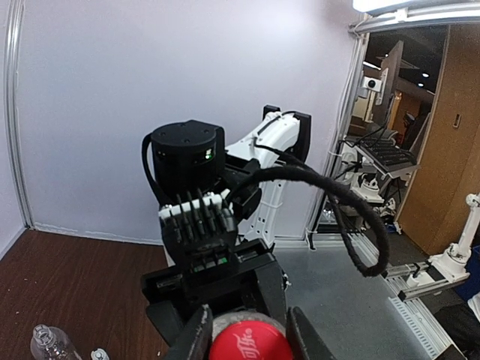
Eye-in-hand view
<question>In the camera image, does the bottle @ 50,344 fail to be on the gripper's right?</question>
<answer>Yes</answer>
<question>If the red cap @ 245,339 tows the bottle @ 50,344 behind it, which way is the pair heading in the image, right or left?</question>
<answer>Right</answer>
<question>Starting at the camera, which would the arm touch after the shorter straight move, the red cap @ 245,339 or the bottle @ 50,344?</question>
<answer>The red cap</answer>
